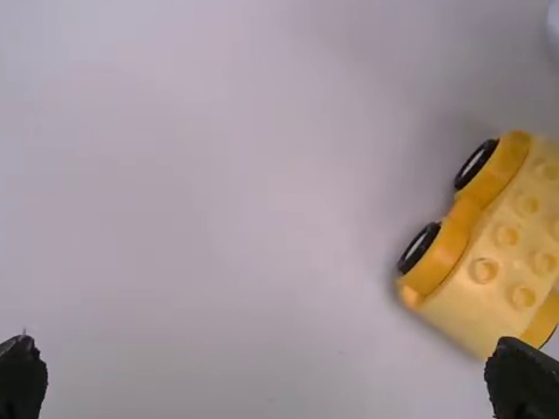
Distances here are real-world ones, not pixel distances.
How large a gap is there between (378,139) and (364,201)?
0.033m

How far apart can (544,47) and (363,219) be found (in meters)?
0.133

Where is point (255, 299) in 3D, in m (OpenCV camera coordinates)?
(-0.011, 0.041, 0.212)

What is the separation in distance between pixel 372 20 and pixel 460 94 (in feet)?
0.197

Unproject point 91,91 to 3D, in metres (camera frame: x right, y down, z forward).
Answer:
(-0.098, -0.062, 0.233)

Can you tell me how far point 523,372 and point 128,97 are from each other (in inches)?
8.29

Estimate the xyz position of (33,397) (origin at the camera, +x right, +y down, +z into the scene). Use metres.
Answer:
(-0.050, 0.038, 0.090)

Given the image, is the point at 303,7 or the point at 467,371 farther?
the point at 303,7

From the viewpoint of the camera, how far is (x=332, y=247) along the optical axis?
0.217 m

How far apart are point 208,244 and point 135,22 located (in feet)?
0.420

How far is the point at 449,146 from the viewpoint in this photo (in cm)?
22.8

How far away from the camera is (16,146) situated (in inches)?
8.92

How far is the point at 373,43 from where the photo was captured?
0.783ft

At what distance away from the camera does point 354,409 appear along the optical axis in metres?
0.203

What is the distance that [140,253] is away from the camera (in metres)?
0.216

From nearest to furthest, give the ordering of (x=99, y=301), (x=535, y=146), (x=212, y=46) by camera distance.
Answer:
(x=535, y=146) < (x=99, y=301) < (x=212, y=46)

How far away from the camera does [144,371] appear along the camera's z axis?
205 millimetres

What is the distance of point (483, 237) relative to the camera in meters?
0.181

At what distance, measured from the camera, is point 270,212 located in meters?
0.220

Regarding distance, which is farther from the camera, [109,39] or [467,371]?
[109,39]

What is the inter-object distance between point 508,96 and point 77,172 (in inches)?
8.68

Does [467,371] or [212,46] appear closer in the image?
[467,371]

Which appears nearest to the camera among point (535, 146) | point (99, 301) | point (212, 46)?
point (535, 146)
